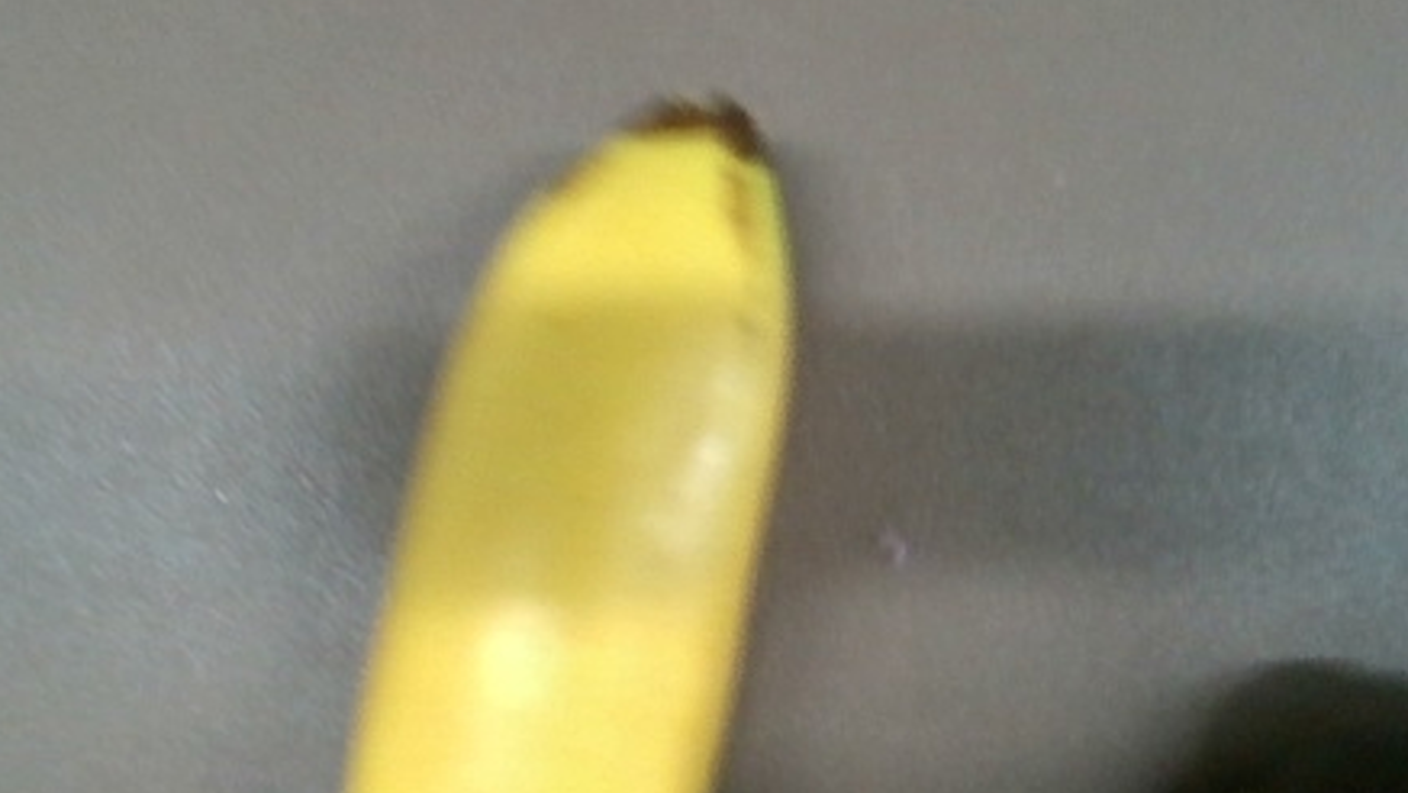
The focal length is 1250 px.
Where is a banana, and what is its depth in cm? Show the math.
Position in the image: (578, 549)
Opposite edges: (375, 647), (734, 683)
Apparent size = √((734 - 375)² + (683 - 647)²) = 361 px
True size ≈ 3.6 cm
Depth = focal length × true size / apparent size = 1250 × 3.6 / 361 = 12.5 cm
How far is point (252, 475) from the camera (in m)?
0.155
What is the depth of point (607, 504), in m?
0.119
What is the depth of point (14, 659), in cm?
15.6
